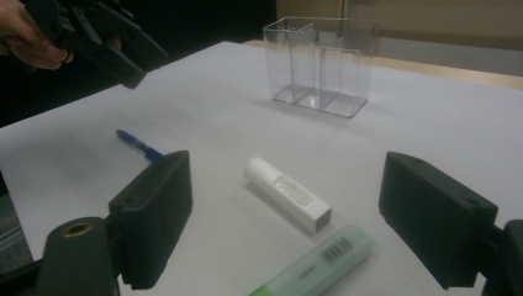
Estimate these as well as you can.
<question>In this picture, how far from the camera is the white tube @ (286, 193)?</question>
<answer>roughly 22.2 cm</answer>
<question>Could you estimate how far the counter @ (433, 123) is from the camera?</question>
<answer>roughly 30.7 cm</answer>
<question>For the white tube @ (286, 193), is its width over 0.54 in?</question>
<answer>yes</answer>
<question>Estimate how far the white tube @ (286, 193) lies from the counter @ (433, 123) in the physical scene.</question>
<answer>roughly 20.7 cm</answer>
